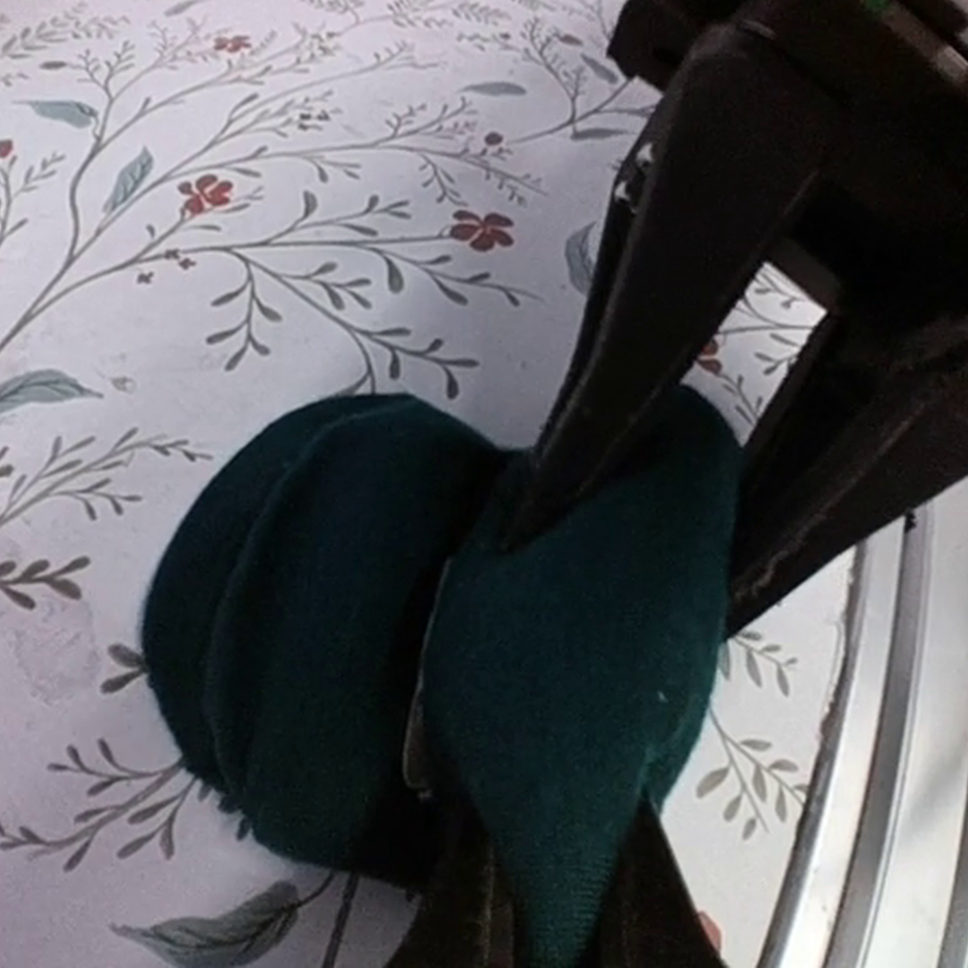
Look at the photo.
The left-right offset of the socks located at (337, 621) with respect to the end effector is 3.2 centimetres to the left.
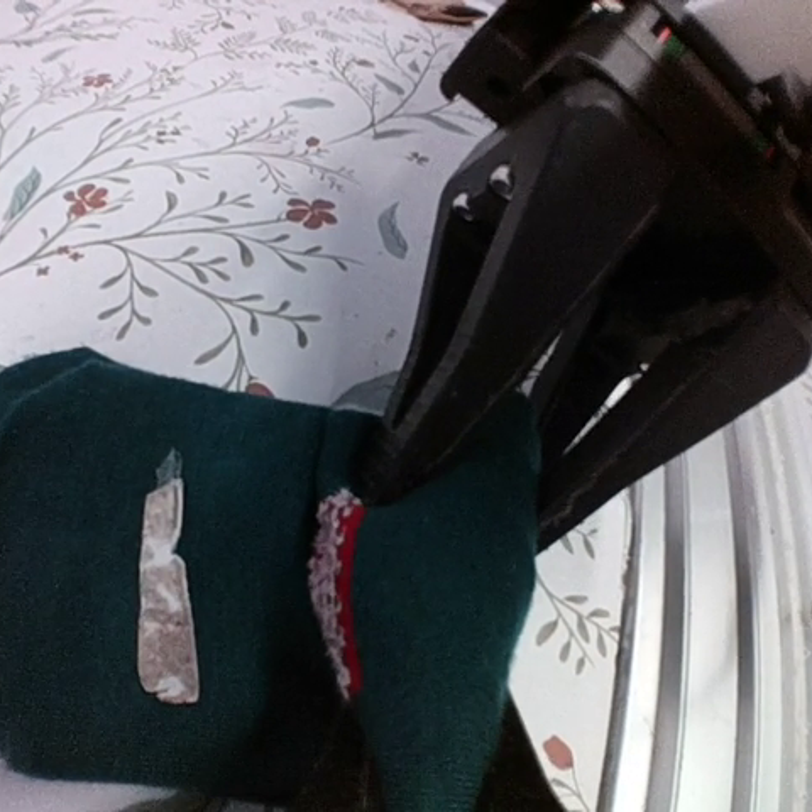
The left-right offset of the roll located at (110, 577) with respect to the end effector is 5.6 centimetres to the left.
